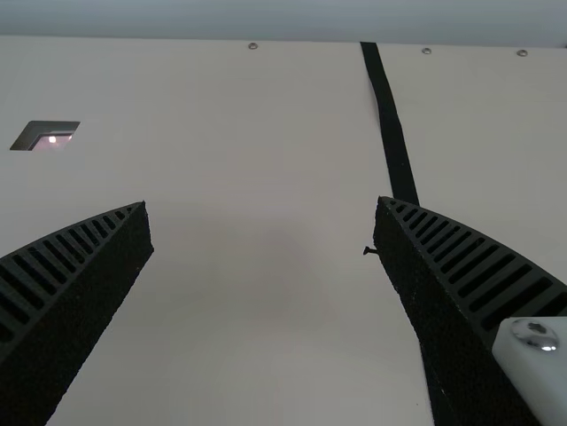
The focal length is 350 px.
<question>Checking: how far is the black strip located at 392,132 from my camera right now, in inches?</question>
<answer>approximately 15.8 inches</answer>
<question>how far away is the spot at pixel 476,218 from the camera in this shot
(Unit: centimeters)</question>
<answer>approximately 33.1 centimeters</answer>
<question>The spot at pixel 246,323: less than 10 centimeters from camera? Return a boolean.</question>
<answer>false</answer>
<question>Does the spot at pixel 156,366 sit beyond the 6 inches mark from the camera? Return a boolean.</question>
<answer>true</answer>
